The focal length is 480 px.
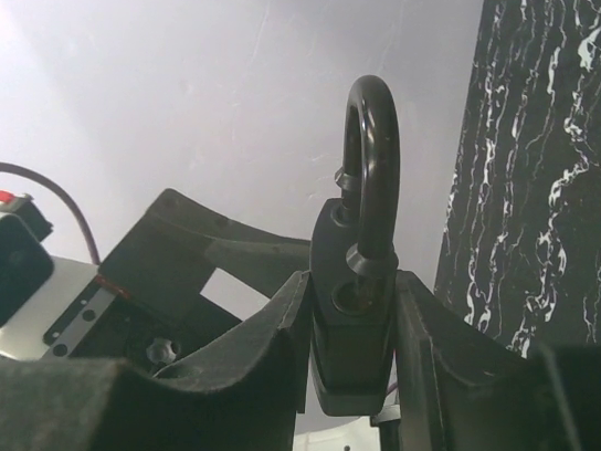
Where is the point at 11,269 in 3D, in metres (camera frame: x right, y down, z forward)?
(-0.131, 0.020, 0.237)

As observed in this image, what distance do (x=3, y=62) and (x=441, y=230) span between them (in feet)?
2.152

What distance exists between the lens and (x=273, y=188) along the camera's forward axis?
29.61 inches

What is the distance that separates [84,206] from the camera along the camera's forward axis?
0.717 metres

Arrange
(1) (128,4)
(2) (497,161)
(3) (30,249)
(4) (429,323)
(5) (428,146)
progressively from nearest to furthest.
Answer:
(4) (429,323) < (3) (30,249) < (2) (497,161) < (1) (128,4) < (5) (428,146)

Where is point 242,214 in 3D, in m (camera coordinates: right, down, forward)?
(-0.086, -0.016, 0.751)

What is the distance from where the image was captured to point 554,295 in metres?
0.461

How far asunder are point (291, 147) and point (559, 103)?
39.2 cm

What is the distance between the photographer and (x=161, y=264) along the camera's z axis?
0.889 ft

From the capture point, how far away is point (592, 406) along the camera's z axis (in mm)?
30

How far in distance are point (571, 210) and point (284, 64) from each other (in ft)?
1.533

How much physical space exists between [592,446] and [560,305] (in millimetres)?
490

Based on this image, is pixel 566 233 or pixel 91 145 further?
pixel 91 145

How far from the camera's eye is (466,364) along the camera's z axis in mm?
73

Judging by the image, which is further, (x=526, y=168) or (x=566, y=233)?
(x=526, y=168)

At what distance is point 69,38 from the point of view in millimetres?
688

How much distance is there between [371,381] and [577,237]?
39.1cm

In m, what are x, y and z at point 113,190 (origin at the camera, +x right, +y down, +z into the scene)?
(-0.263, -0.050, 0.720)

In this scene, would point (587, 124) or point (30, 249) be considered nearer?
point (30, 249)

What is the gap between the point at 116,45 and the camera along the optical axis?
2.289ft

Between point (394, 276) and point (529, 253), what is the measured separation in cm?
44.6

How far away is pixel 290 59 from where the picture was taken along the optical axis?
0.732 meters

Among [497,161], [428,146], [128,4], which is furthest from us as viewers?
[428,146]
